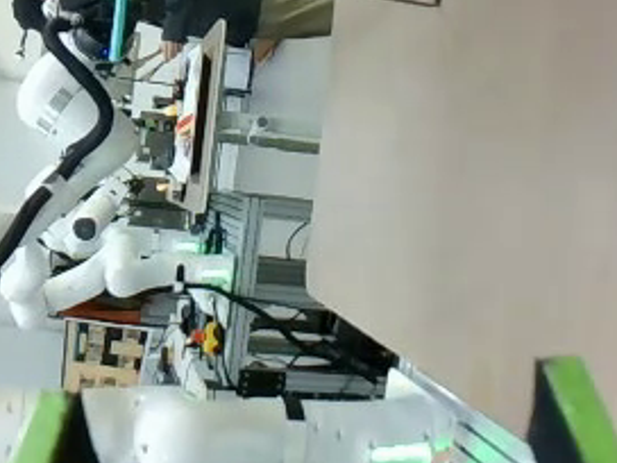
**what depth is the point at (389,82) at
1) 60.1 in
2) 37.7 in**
2

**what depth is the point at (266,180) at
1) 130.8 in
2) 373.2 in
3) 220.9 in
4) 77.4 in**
1

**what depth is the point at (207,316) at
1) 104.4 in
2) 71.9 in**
1

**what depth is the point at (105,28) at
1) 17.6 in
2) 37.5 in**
2

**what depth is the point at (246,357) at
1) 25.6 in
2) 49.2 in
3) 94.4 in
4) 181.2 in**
3

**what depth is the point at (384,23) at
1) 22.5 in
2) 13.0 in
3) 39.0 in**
3

